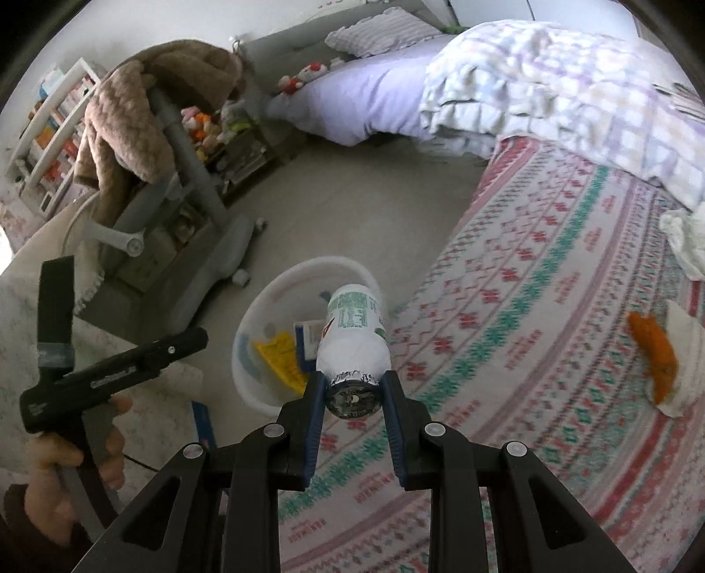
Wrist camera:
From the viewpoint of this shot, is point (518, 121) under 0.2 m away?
nope

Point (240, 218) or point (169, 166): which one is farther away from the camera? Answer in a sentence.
Point (240, 218) is deeper.

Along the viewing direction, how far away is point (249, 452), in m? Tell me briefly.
Close to 0.064 m.

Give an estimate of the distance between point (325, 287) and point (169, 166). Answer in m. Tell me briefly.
0.636 m

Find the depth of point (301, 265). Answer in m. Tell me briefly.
0.322 m.

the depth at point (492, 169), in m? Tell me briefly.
0.275 m or so.

